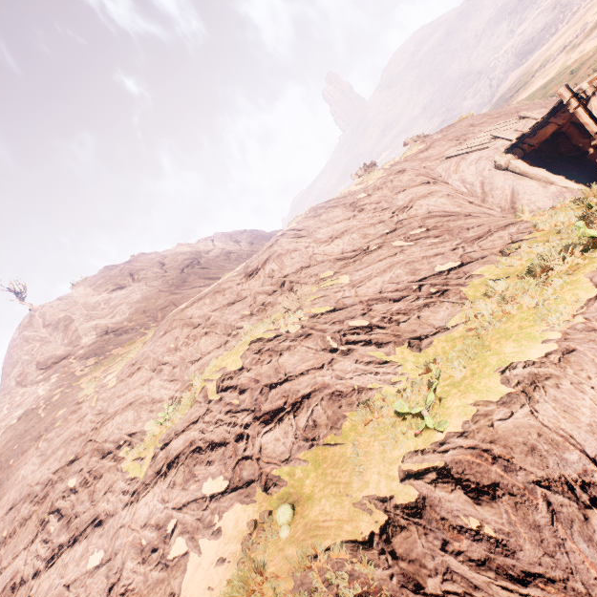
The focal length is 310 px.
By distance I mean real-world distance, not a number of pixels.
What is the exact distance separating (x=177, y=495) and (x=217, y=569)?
187cm

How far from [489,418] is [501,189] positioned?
372 inches

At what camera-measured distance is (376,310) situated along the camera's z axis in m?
7.08

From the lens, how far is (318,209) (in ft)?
43.2

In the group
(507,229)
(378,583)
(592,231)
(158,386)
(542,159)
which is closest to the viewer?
(378,583)

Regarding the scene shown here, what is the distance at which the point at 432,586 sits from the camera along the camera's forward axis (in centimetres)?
280

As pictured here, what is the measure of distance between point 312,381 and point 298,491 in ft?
6.67

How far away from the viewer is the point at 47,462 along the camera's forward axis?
10.3 meters

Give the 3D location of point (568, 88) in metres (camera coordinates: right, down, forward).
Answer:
(7.60, -5.92, 8.60)

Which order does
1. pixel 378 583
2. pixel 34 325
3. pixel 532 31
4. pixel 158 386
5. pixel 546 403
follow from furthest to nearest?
pixel 532 31 → pixel 34 325 → pixel 158 386 → pixel 546 403 → pixel 378 583

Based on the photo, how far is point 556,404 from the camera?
3339 mm

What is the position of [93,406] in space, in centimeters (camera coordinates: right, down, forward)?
(-752, 394, 1116)

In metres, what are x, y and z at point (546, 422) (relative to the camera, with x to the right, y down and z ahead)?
(2.61, 1.30, 3.25)

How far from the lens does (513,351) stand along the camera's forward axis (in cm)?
401

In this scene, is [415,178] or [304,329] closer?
[304,329]

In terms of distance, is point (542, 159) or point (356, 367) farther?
point (542, 159)

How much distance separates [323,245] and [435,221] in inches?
150

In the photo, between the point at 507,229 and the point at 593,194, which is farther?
the point at 507,229

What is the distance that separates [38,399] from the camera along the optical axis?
1737 centimetres

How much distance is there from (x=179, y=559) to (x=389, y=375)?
14.4 ft

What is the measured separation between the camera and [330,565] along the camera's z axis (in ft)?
10.2

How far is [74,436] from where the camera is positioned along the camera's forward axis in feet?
34.1

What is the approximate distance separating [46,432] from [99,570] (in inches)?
374
